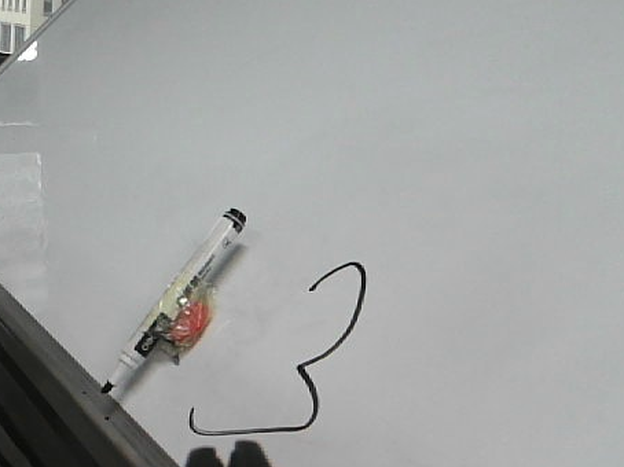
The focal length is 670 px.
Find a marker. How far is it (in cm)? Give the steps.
Position in the image: (228, 227)
Edges: (105, 392), (239, 211)
Size in the image = √((239 − 105)² + (392 − 211)²) = 225 px
Actual size ≈ 13.9 cm
Distance from the camera = focal length × actual size / size in the image = 670 × 13.9 / 225 = 41.4 cm
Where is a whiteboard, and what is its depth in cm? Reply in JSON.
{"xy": [463, 147], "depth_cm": 38.2}
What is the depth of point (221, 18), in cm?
62.8
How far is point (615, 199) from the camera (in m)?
0.313
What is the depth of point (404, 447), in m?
0.300
